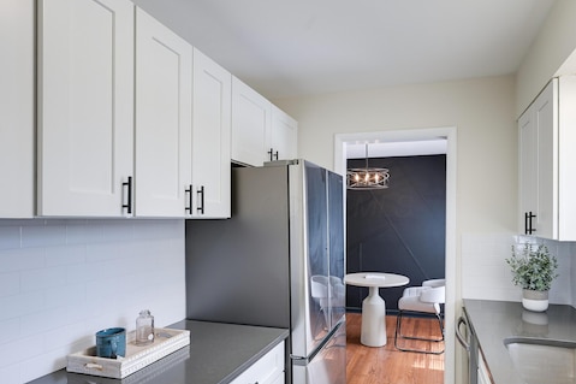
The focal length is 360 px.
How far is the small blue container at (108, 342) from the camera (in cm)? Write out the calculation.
Endpoints: (113, 327), (113, 358)
Physical size ≈ 12.0 cm
Size in pixels = 358 - 327 = 31 px
Distance from the camera = focal length × physical size / size in pixels = 360 × 12.0 / 31 = 139.4 cm
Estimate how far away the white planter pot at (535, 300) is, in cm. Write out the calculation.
Endpoints: (521, 300), (548, 300)
Physical size ≈ 16.9 cm
Size in pixels = 548 - 521 = 27 px
Distance from the camera = focal length × physical size / size in pixels = 360 × 16.9 / 27 = 225.3 cm
